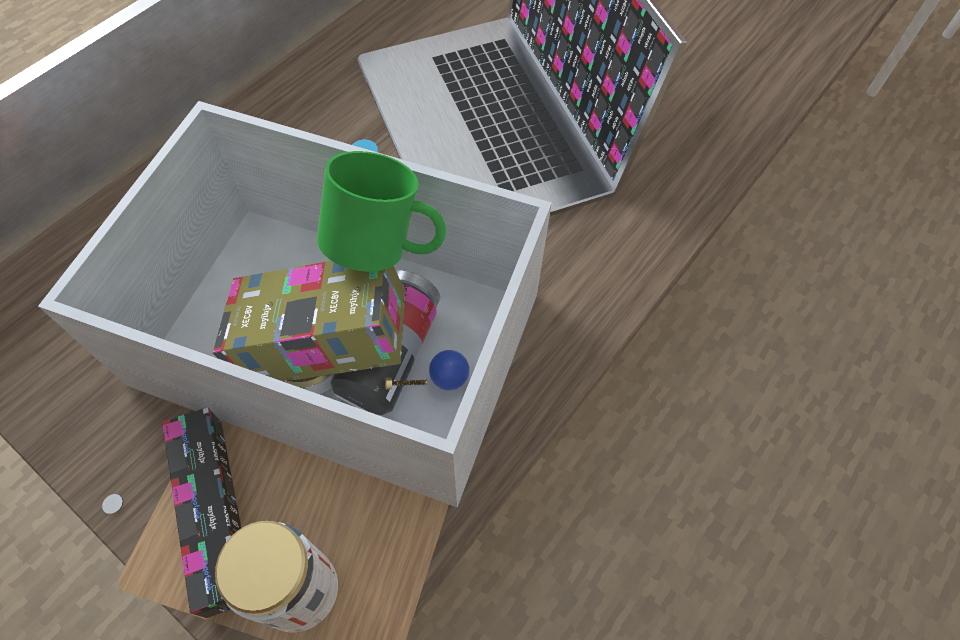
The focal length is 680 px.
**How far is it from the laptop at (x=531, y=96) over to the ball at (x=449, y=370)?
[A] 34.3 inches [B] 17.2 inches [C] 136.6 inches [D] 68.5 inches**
[B]

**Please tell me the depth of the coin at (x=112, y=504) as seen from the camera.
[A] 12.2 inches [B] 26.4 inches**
[B]

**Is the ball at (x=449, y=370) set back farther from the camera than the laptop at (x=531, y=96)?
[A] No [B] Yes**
[A]

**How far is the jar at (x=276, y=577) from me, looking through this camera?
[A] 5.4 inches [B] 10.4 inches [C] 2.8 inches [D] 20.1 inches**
[D]

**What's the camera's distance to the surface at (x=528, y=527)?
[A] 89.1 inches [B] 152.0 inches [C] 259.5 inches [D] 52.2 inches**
[D]

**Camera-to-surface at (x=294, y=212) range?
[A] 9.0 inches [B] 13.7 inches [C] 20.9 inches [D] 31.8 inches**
[D]

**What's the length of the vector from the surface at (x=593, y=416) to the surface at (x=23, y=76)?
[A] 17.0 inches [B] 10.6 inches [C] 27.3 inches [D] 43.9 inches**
[D]

